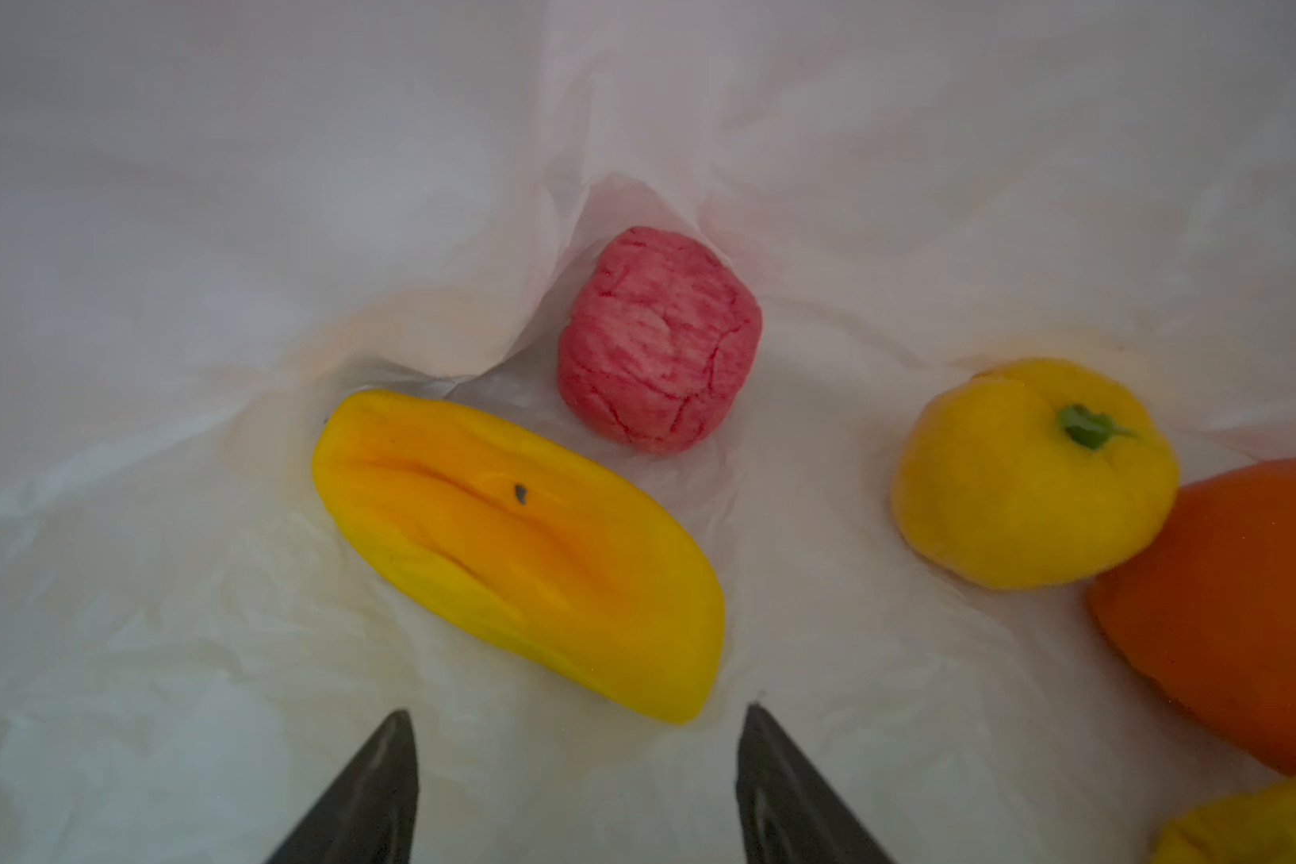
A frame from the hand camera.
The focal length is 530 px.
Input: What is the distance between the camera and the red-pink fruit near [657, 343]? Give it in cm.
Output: 15.9 cm.
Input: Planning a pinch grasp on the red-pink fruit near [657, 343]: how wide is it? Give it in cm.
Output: 6.0 cm.
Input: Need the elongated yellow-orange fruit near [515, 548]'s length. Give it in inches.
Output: 5.2 in.
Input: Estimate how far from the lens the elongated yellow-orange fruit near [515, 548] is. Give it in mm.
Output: 145 mm.
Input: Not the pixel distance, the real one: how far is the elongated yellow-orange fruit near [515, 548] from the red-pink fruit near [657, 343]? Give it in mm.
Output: 69 mm.
